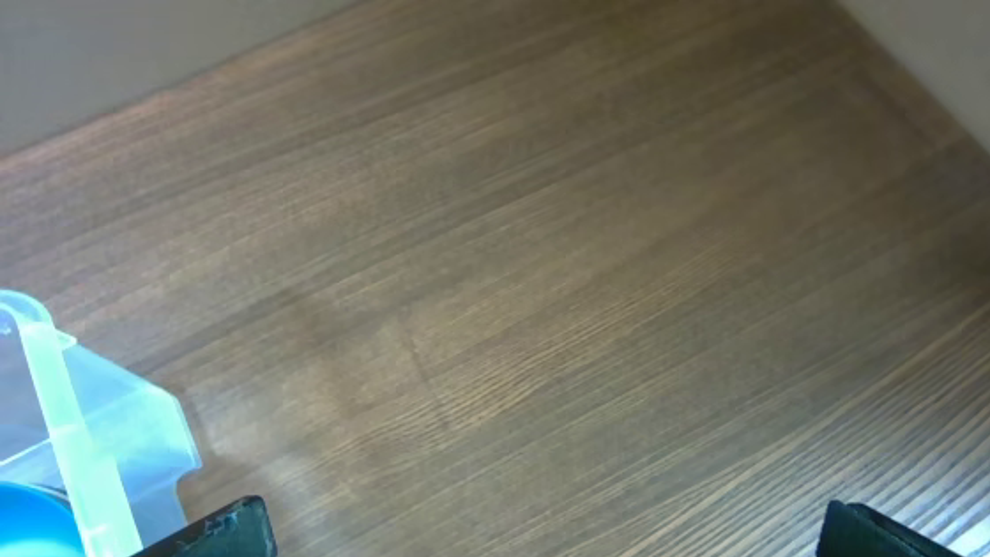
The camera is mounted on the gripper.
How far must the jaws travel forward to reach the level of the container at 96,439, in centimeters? 15.5cm.
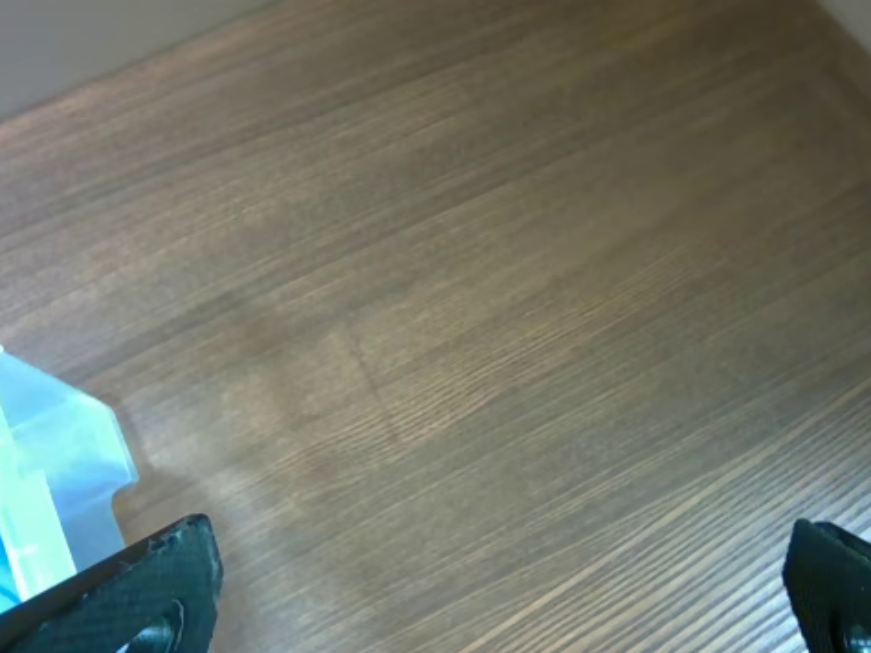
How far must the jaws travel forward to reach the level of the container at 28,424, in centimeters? 17.0cm.
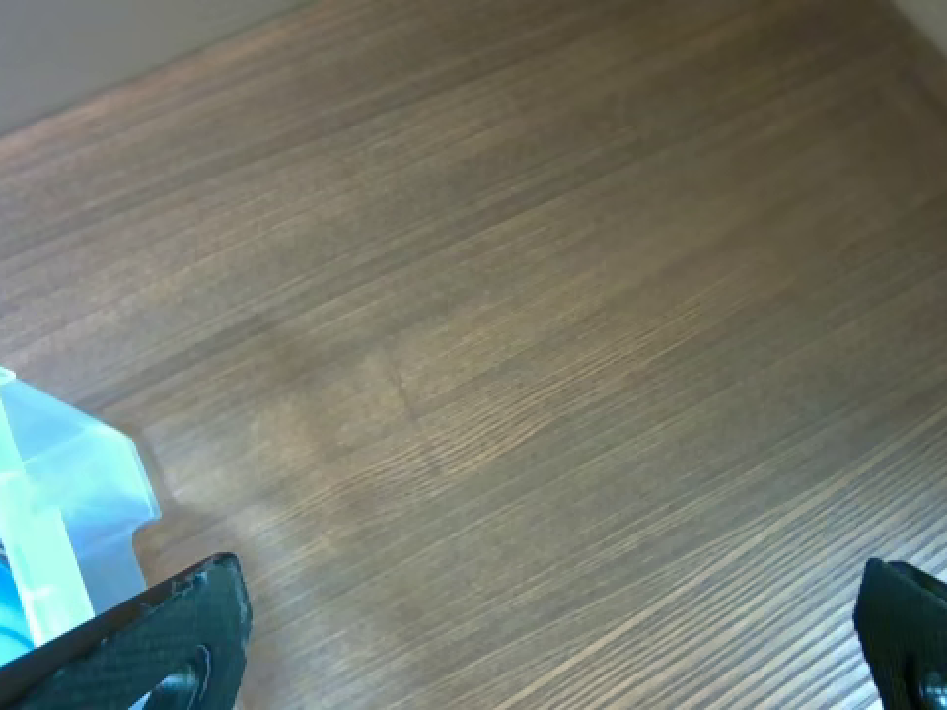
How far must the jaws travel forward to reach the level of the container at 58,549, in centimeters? 12.2cm.
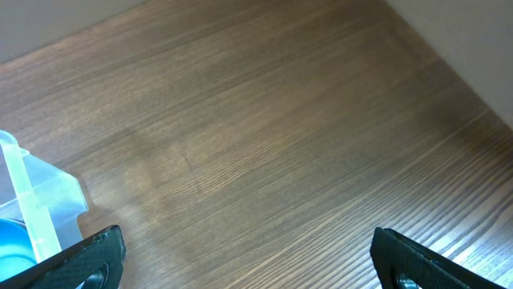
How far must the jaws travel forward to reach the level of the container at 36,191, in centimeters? 15.4cm.
